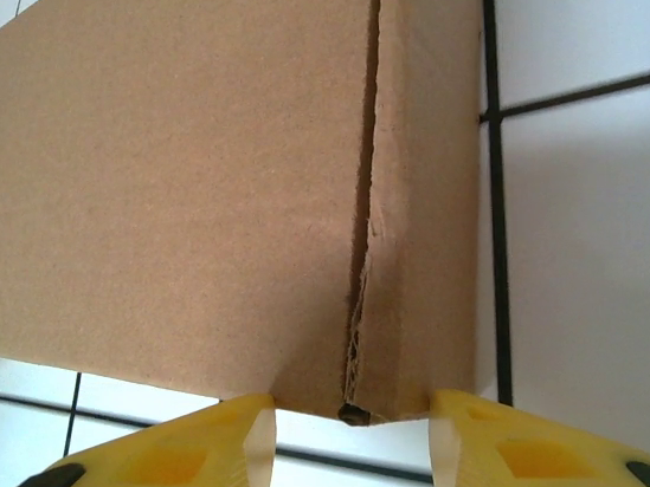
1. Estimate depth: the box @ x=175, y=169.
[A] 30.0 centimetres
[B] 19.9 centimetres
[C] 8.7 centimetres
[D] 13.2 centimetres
D
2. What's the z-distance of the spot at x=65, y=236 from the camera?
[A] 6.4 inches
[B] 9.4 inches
A
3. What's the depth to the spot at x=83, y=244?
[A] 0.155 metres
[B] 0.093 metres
A
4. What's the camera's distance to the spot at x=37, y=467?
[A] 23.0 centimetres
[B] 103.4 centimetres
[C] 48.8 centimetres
A
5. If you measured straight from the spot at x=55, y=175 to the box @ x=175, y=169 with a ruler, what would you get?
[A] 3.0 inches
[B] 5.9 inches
A
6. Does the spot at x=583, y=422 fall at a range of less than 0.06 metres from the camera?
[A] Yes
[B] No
B
